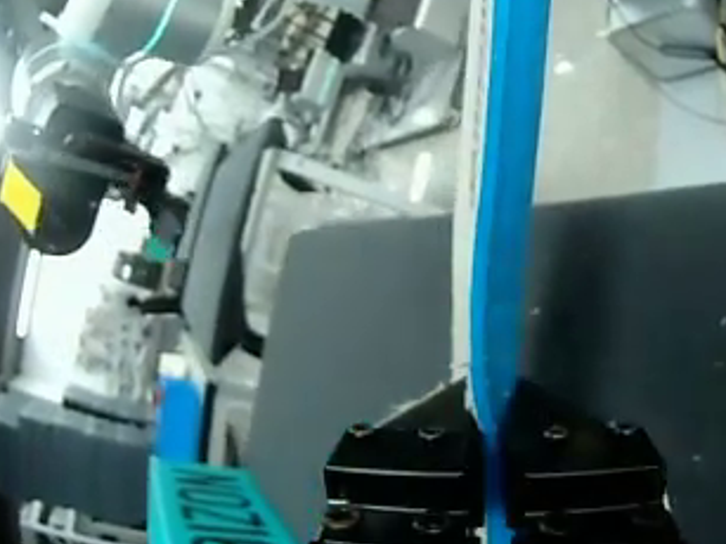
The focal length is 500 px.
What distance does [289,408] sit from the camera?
62.2 cm

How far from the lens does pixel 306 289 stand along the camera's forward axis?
0.659m

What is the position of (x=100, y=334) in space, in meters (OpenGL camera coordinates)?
(-2.801, -0.719, -4.738)

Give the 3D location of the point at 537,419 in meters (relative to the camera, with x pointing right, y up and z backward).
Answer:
(0.030, -0.028, -0.085)

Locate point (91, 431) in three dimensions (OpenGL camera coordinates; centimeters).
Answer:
(-103.0, -59.8, -158.6)

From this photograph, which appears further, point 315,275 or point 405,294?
point 315,275

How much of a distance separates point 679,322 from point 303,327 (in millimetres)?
497

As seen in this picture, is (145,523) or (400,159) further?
(400,159)

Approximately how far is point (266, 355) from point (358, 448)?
699 millimetres

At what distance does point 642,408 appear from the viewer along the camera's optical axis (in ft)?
0.666

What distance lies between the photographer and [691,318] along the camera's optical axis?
189mm

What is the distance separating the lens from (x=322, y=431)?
1.694ft

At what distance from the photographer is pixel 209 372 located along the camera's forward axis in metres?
1.414

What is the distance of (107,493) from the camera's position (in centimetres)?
154.2

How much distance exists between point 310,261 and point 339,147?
2314 mm

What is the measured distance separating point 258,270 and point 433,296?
1.051 metres

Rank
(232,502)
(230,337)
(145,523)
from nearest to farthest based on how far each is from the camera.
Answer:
(232,502)
(230,337)
(145,523)

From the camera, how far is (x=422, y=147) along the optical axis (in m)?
2.043

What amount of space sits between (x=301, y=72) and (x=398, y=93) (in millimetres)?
1331

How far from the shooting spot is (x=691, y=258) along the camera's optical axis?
195mm

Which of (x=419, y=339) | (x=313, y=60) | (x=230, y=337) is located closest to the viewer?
(x=419, y=339)

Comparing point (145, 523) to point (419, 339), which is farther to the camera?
point (145, 523)

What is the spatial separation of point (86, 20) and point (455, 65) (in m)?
1.709
